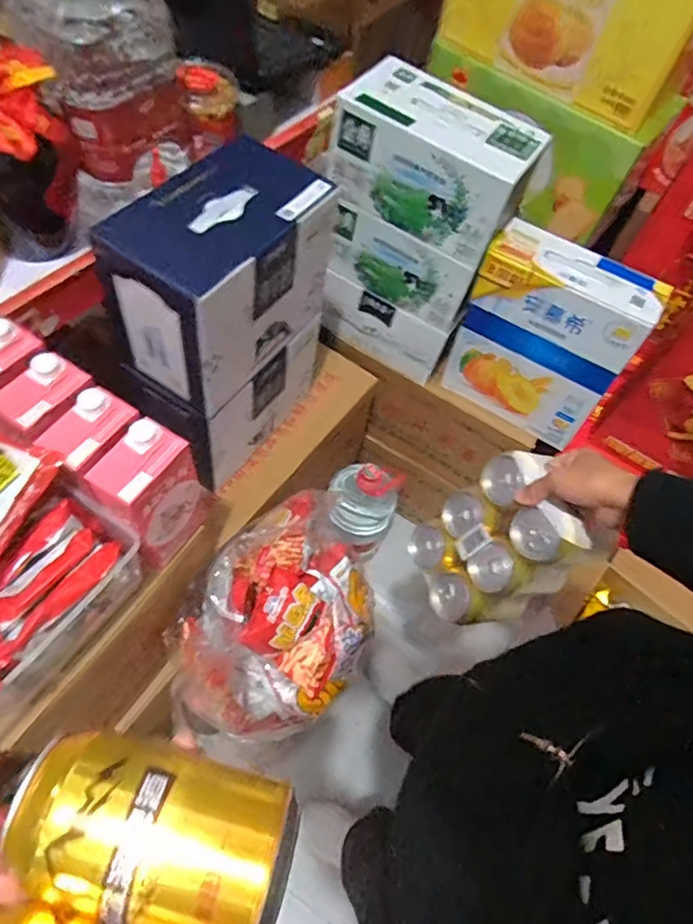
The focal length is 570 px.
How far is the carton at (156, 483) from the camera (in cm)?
65.4
